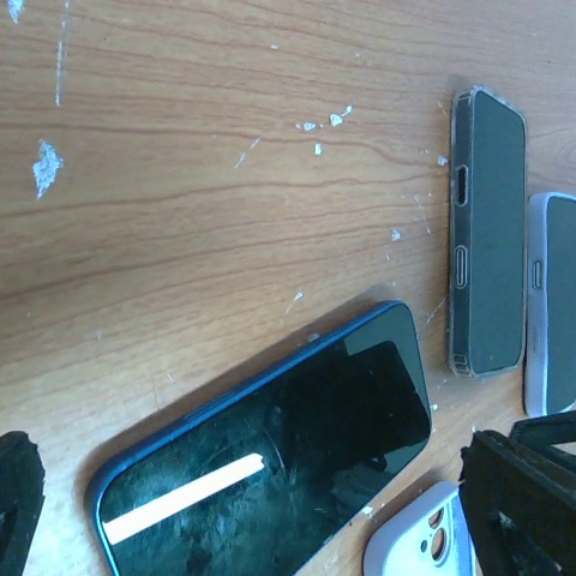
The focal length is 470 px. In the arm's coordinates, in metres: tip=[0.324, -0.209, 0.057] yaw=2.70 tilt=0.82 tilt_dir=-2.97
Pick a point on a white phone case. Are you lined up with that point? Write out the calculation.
White phone case: pixel (399, 551)
Spot straight below the gripper: (137, 413)
Error right in the image ≈ 0.128 m
Error up in the image ≈ -0.083 m
Image right, in the arm's axes = (cos(yaw), sin(yaw)) = (cos(2.70), sin(2.70)) = (-0.904, 0.427)
Image up, in the arm's axes = (-sin(yaw), cos(yaw)) = (-0.427, -0.904)
Move = error right × image right + error up × image up = 0.128 × (-0.904, 0.427) + (-0.083) × (-0.427, -0.904) = (-0.080, 0.130) m
Goal = tip + move = (0.324, -0.209) + (-0.080, 0.130) = (0.244, -0.079) m
Length of the move = √((-0.080)² + 0.130²) = 0.153 m
Lined up (within 0.02 m)? 0.153 ≥ 0.02, so no
